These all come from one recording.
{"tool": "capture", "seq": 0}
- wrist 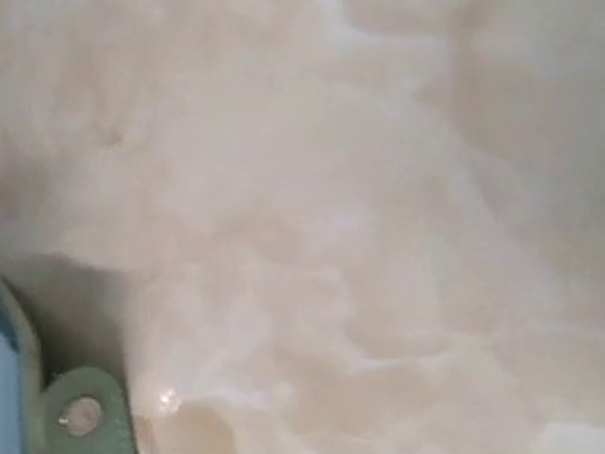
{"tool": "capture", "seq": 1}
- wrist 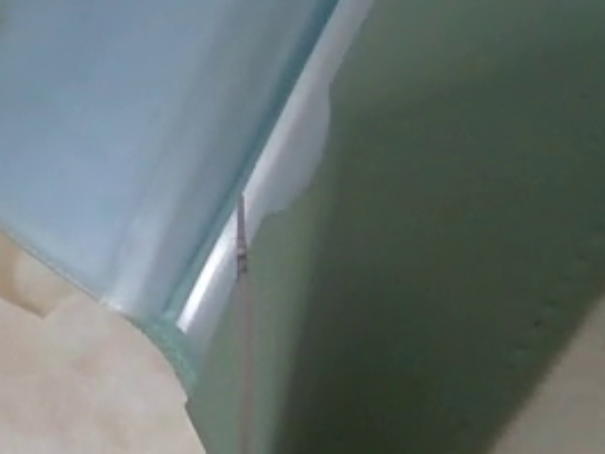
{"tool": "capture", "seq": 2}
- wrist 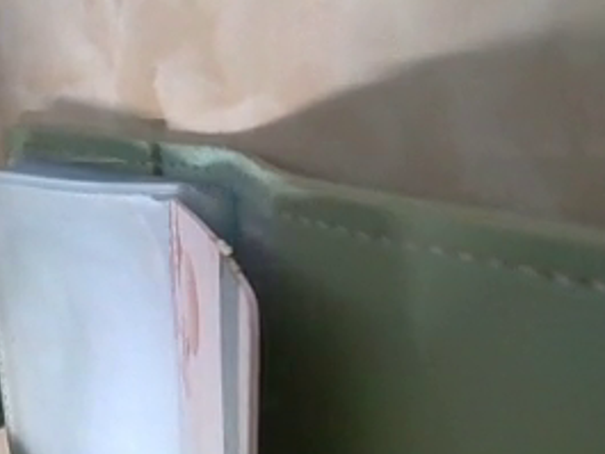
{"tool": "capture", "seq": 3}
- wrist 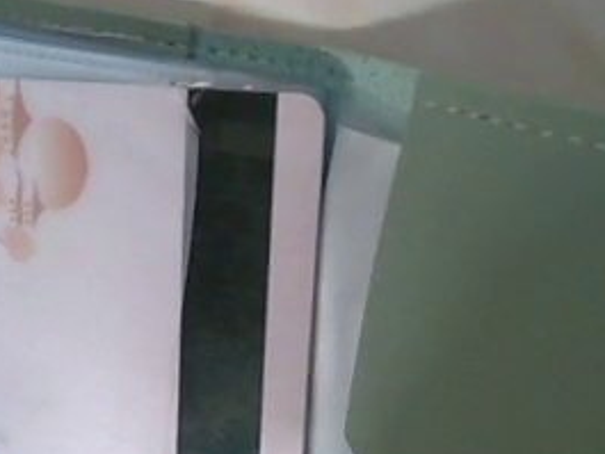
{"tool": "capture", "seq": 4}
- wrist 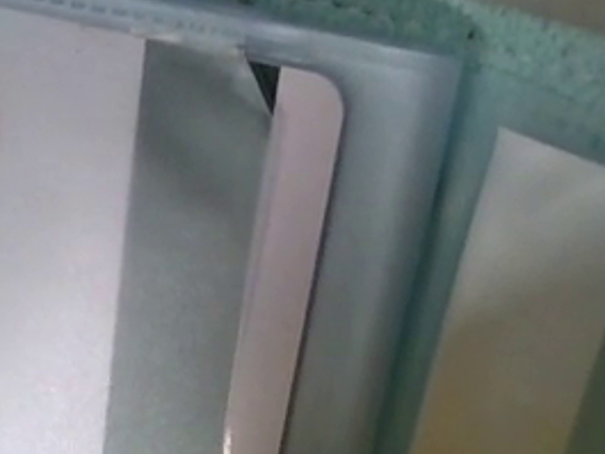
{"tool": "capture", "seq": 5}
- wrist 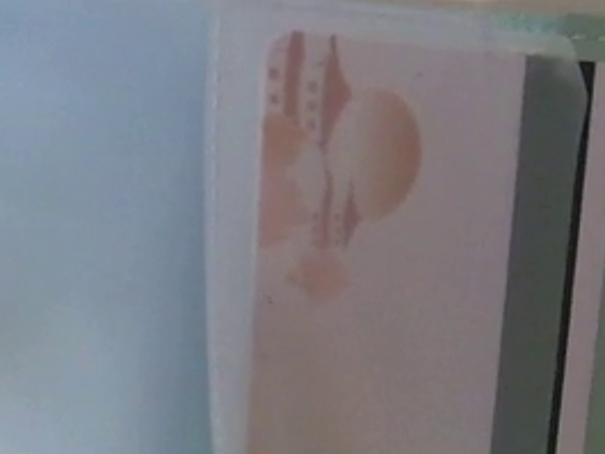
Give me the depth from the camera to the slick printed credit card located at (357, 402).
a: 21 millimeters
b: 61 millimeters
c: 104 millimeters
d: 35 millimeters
c: 104 millimeters
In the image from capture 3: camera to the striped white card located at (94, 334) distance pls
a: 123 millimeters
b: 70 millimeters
a: 123 millimeters
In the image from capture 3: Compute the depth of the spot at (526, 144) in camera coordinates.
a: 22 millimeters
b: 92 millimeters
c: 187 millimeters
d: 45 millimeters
b: 92 millimeters
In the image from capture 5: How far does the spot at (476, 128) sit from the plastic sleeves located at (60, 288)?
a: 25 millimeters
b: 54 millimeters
b: 54 millimeters
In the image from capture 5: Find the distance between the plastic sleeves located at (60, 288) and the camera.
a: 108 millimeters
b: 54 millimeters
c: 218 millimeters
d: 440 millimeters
a: 108 millimeters
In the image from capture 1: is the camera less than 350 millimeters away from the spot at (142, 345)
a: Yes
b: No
a: Yes
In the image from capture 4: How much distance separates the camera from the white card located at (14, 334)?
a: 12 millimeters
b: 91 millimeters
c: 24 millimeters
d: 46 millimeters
b: 91 millimeters
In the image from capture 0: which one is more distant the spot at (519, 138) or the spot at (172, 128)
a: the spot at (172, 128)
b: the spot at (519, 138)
a: the spot at (172, 128)
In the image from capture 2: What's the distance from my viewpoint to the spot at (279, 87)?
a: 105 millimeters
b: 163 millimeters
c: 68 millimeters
a: 105 millimeters
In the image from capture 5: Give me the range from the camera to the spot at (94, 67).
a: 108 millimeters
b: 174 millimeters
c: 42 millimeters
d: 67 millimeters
a: 108 millimeters
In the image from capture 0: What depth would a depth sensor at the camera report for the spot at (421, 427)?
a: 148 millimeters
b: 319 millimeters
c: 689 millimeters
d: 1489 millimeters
a: 148 millimeters
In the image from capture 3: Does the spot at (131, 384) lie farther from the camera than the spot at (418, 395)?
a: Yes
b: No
a: Yes
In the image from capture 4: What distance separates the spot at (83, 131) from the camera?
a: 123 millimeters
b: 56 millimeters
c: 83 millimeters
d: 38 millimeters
c: 83 millimeters
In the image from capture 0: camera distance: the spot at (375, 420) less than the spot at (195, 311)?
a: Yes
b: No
a: Yes
